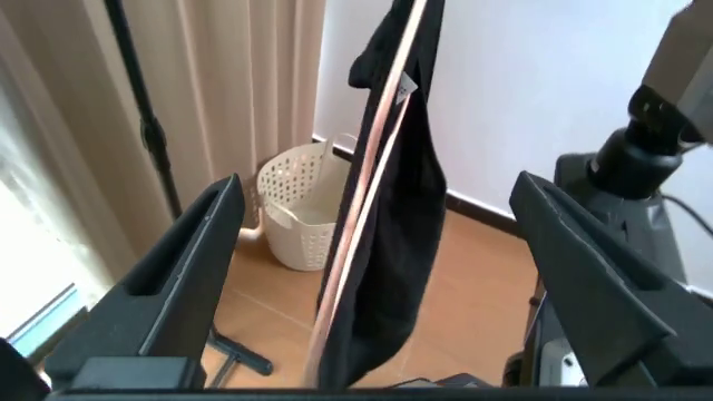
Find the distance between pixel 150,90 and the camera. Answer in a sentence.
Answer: Seen from the camera, pixel 150,90 lies at a depth of 32.5 inches.
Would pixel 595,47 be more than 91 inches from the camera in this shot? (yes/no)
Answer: no
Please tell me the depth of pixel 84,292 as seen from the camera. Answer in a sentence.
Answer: The camera sees pixel 84,292 at a depth of 36.7 inches.
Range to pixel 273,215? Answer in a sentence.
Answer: Looking through the camera, pixel 273,215 is about 46.3 inches away.
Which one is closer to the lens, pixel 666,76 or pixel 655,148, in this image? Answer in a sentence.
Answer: Comparing pixel 666,76 and pixel 655,148, the smaller distance from the camera belongs to pixel 666,76.
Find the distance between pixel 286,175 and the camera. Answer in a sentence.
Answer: The range from the camera to pixel 286,175 is 56.6 inches.
